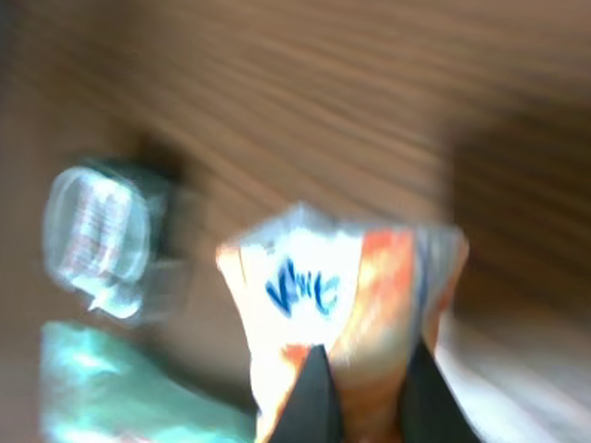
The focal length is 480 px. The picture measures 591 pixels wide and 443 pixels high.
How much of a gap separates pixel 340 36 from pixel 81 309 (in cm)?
22.4

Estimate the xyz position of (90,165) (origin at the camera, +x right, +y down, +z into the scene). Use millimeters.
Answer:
(-98, -27, 246)

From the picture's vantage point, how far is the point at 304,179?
0.618 ft

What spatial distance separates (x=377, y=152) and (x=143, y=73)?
0.499 feet

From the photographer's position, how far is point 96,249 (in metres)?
0.243

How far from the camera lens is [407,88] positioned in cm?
15.9

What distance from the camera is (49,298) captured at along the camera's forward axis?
1.076 ft

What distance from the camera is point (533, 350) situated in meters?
0.133

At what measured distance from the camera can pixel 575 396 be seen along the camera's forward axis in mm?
125

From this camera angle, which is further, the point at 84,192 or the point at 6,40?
the point at 6,40

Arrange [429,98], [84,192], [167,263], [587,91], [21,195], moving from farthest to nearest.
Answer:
1. [21,195]
2. [84,192]
3. [167,263]
4. [429,98]
5. [587,91]

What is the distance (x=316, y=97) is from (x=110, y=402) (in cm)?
16.0

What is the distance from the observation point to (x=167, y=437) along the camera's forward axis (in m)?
0.195

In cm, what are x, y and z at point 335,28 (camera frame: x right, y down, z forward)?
(1.5, -7.2, 17.8)

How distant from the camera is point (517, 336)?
136mm

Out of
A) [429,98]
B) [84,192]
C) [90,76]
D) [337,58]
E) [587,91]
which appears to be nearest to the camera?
[587,91]

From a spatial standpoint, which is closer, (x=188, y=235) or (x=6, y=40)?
(x=188, y=235)

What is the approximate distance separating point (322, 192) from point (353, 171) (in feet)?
0.052

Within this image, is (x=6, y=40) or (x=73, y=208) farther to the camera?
(x=6, y=40)

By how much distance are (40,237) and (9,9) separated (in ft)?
0.575

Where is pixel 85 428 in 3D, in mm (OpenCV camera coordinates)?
(-88, 89, 221)

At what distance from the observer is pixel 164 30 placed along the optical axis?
0.249 meters

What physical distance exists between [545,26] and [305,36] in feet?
0.299
